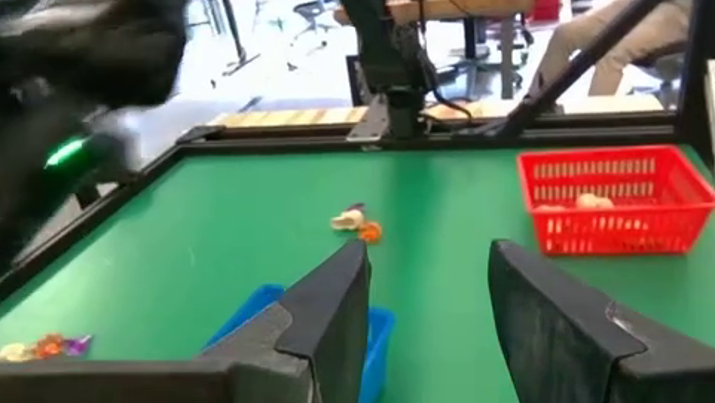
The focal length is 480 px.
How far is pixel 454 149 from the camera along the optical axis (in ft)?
2.154

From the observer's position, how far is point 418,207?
54.5cm

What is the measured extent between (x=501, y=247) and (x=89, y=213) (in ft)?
2.118

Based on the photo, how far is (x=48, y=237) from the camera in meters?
0.598

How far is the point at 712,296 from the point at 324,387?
41.0 centimetres

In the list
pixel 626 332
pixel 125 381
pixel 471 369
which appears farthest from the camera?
pixel 471 369

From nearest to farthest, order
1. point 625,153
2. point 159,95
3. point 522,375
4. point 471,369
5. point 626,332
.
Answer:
point 626,332
point 522,375
point 159,95
point 471,369
point 625,153

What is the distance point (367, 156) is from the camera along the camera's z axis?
683mm

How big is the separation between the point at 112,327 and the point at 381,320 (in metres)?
0.271

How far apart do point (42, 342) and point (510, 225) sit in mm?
445

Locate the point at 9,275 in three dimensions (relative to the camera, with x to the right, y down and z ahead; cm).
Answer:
(-36.7, 7.8, 52.8)

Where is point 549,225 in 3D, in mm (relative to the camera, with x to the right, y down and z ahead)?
(166, 21, 410)

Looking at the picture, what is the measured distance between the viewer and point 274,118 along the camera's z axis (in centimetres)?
86.4

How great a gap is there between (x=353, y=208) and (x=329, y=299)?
0.471 meters

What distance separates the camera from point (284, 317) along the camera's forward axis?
0.234 feet

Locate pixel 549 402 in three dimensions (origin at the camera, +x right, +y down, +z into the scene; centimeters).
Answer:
(3.0, 3.2, 7.6)

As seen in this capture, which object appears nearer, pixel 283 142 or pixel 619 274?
pixel 619 274

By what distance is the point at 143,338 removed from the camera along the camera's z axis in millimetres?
434

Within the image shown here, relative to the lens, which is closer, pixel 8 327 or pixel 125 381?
pixel 125 381

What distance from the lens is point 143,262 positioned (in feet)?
1.773

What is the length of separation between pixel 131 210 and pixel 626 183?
0.602 metres

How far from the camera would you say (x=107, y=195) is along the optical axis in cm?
66.6
